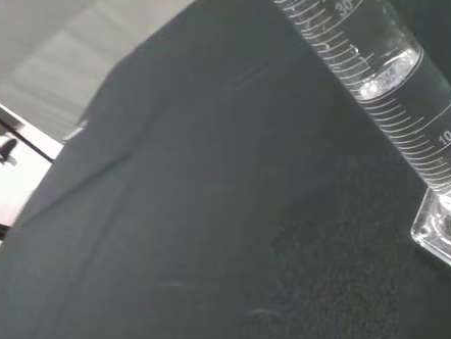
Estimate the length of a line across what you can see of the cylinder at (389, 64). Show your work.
Actual size: about 2.5 cm
Endpoints: (353, 95), (417, 42)
Apparent size = sqrt((417 - 353)^2 + (95 - 42)^2) = 83 px
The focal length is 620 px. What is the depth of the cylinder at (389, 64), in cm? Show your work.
Depth = focal length * actual size / apparent size = 620 * 2.5 / 83 = 18.7 cm
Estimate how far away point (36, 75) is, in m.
2.125
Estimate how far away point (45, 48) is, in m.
2.044
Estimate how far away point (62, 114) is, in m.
2.238
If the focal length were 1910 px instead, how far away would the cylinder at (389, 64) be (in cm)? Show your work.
Depth = focal length * actual size / apparent size = 1910 * 2.5 / 83 = 57.5 cm
